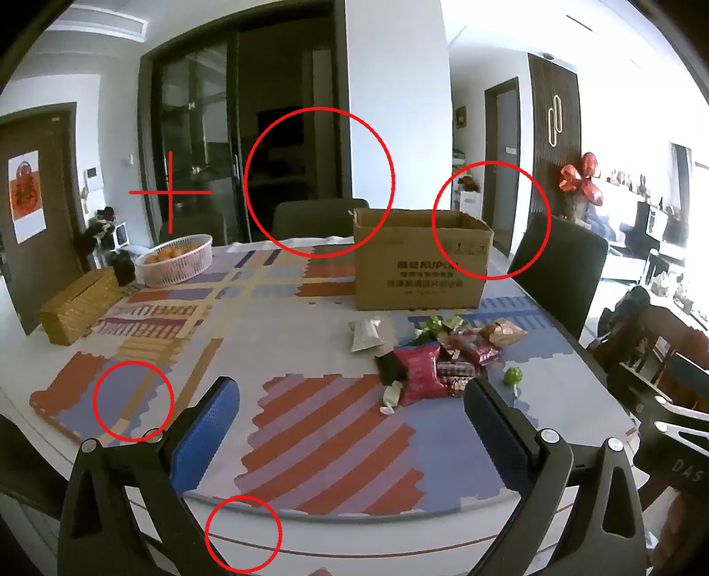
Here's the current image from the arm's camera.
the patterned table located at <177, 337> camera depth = 42 cm
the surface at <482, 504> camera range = 17 cm
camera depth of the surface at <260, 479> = 21 cm
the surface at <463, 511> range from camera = 17 cm
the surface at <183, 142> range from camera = 143 cm
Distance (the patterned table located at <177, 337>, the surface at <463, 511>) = 50 cm
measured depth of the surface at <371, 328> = 39 cm
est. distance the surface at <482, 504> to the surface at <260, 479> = 21 cm
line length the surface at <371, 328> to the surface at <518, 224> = 279 cm
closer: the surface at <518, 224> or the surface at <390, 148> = the surface at <390, 148>
